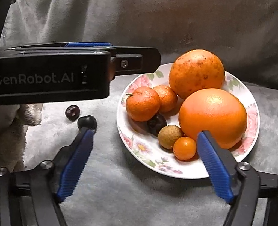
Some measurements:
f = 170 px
lens-to-flowered white plate near <200, 171> distance (meters): 0.147
depth of the brown longan near <170, 136> (meters): 0.178
estimated 3D distance, the small kumquat near <185, 148> to the flowered white plate near <200, 171> (meters): 0.029
more remote of the spot at <96, 218> and the dark cherry near <157, 124>: dark cherry near <157, 124>
d(the dark cherry near <157, 124>, the brown longan near <170, 136>) (meters): 0.025
the small kumquat near <185, 148> distance to camera (meters): 0.158
farthest of the spot at <107, 110> and the spot at <219, 121>: spot at <107, 110>
measured depth of the spot at <219, 22> (meters): 0.191
